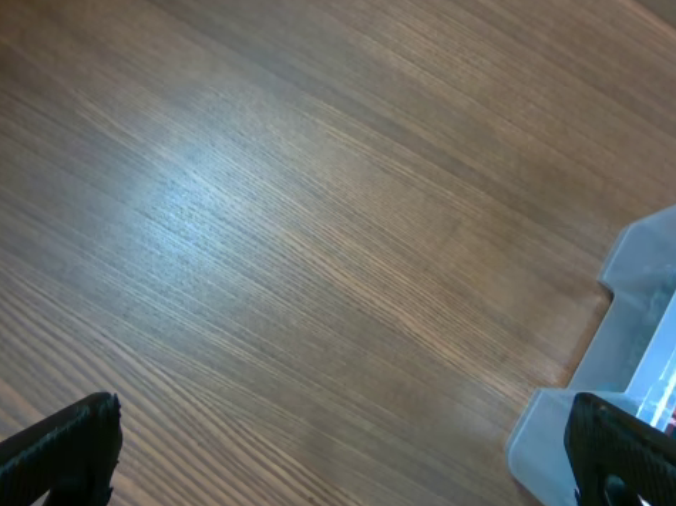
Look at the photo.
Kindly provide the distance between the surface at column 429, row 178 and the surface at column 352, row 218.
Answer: 0.073 meters
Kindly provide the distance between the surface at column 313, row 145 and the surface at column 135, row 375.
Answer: 0.219 meters
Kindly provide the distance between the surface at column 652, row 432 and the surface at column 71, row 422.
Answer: 0.097 meters
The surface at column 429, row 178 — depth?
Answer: 0.378 meters
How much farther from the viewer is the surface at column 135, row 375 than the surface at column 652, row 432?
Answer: 0.260 meters
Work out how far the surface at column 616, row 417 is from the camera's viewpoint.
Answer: 0.079 meters
